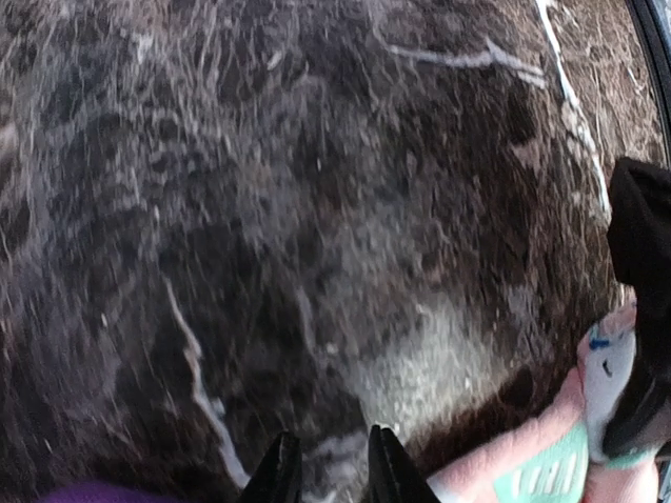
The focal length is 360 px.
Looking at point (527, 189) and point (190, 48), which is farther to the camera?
point (527, 189)

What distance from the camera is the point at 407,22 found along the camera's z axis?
0.345 ft

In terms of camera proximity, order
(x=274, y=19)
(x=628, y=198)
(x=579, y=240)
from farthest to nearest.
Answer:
(x=579, y=240) → (x=274, y=19) → (x=628, y=198)

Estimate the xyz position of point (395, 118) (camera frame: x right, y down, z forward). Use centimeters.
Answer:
(1.8, -4.0, 10.3)

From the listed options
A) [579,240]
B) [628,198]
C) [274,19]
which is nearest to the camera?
[628,198]

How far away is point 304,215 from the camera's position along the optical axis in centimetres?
9.7

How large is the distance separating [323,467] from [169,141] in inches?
4.14

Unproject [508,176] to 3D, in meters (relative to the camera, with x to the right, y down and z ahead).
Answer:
(0.059, -0.026, 0.113)

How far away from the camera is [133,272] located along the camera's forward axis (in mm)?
86

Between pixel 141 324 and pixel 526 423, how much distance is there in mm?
137

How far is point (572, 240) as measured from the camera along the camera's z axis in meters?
0.12

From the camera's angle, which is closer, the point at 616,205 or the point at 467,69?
the point at 616,205

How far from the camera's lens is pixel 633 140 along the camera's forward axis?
13.4 centimetres

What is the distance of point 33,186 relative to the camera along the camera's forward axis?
78mm

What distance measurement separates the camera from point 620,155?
0.428 ft

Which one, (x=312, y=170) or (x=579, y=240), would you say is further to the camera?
(x=579, y=240)

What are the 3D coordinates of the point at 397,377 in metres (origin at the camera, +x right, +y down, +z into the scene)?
(0.019, 0.037, 0.102)

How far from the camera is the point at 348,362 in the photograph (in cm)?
9.9

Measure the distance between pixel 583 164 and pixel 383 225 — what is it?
0.10 m

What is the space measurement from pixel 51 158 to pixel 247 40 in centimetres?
6.8

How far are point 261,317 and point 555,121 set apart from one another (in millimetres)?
130

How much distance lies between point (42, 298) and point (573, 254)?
0.18 m

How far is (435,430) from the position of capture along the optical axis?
0.346ft
